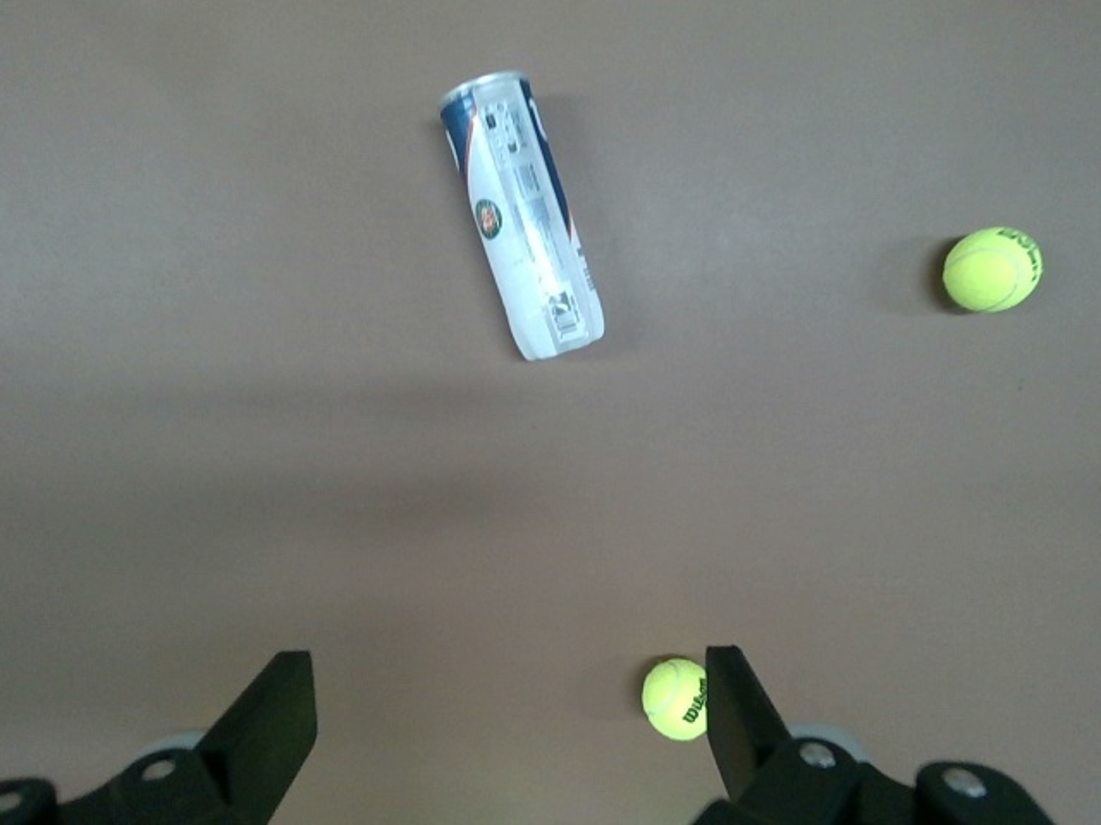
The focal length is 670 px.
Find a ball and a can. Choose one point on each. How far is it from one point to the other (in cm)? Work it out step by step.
Ball: pixel (995, 267), depth ≈ 51.6 cm
Can: pixel (494, 129), depth ≈ 48.7 cm
Gap across the image ≈ 40.0 cm
Depth gap = 51.6 − 48.7 = 2.9 cm
Distance = √(gap across the image² + depth gap²) = √(40.0² + 2.9²) = 40.1 cm
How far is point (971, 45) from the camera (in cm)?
53.1
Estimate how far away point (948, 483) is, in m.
0.598
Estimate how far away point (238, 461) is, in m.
0.610
